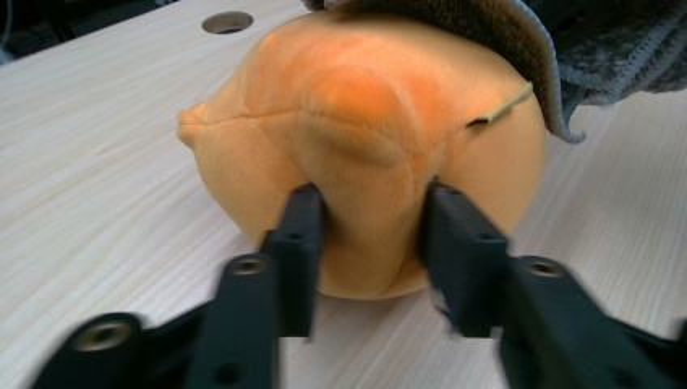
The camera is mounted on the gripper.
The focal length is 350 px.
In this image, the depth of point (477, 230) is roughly 3.0 inches.
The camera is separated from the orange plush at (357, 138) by 4.1 inches.
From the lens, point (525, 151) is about 4.4 inches away.
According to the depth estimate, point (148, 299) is 6.3 inches from the camera.
